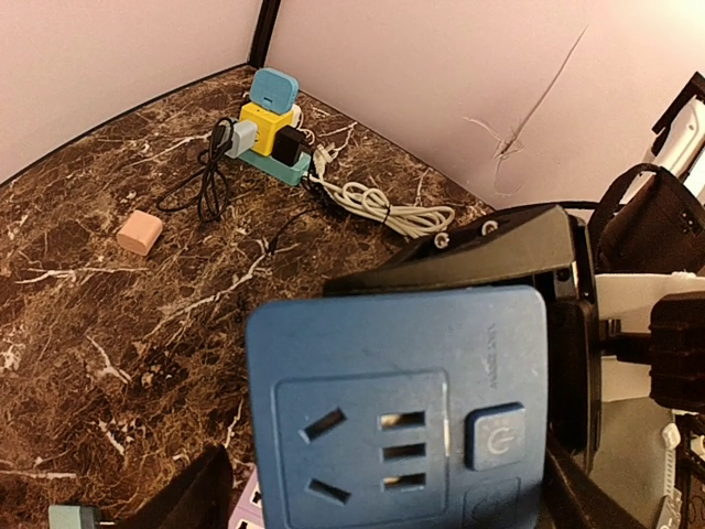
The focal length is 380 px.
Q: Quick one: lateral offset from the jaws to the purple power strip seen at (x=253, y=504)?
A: 20 millimeters left
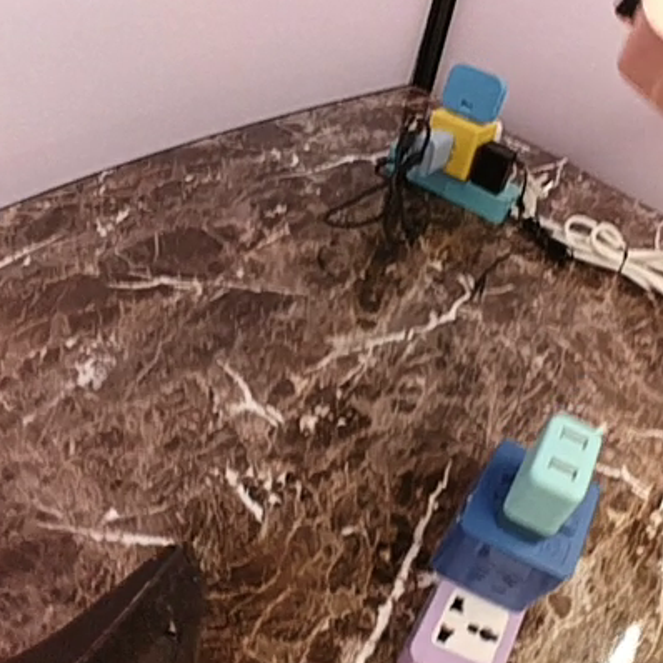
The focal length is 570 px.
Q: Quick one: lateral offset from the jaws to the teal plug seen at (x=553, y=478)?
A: 52 millimeters right
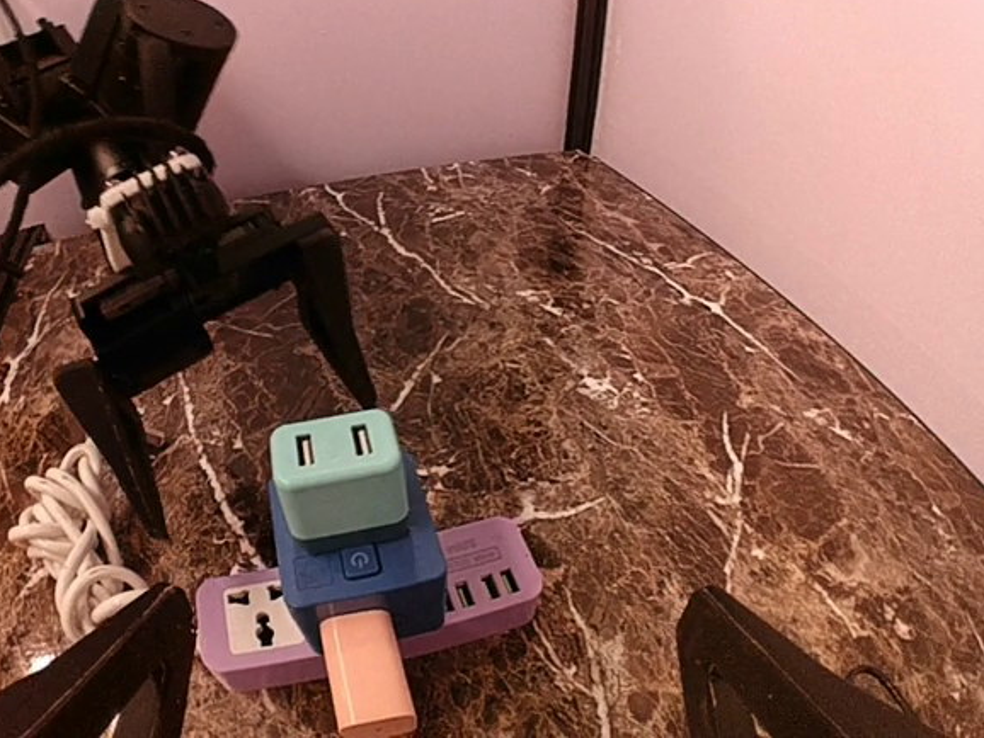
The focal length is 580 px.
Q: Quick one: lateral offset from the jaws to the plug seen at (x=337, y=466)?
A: 30 millimeters left
